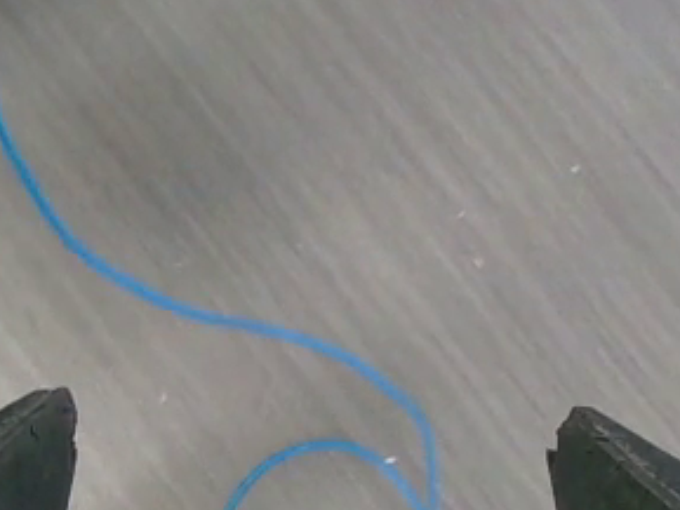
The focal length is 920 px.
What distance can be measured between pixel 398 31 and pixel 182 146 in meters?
0.110

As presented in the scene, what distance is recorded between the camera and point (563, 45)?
1.392 ft

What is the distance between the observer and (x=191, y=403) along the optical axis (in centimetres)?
35.0

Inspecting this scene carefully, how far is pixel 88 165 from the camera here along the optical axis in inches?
14.44

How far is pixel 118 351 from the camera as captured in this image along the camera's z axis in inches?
13.79

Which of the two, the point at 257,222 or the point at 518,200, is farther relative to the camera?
the point at 518,200

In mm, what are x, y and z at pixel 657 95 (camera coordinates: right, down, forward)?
(145, -73, 428)

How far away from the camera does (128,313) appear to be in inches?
13.96

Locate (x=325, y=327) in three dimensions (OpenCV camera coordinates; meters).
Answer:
(-0.006, 0.030, 0.369)

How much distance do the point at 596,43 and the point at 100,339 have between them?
25.8cm

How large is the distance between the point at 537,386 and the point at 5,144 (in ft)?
0.771

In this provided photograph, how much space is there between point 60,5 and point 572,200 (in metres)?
0.231

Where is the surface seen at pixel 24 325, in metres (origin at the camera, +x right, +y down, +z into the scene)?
(-0.119, 0.027, 0.346)

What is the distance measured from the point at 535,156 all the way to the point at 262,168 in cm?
12.0

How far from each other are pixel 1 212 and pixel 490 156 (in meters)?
0.203

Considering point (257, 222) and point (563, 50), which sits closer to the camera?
point (257, 222)

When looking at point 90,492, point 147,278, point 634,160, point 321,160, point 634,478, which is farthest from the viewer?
point 634,160

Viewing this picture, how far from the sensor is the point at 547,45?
1.387 ft

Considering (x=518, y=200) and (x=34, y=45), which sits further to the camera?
(x=518, y=200)

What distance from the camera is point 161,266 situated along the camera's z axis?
362 mm

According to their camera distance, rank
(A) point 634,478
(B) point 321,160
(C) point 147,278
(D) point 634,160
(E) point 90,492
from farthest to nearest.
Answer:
(D) point 634,160 > (B) point 321,160 > (C) point 147,278 > (E) point 90,492 > (A) point 634,478

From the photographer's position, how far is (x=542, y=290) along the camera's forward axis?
1.284 ft

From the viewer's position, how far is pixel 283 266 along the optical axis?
0.372m
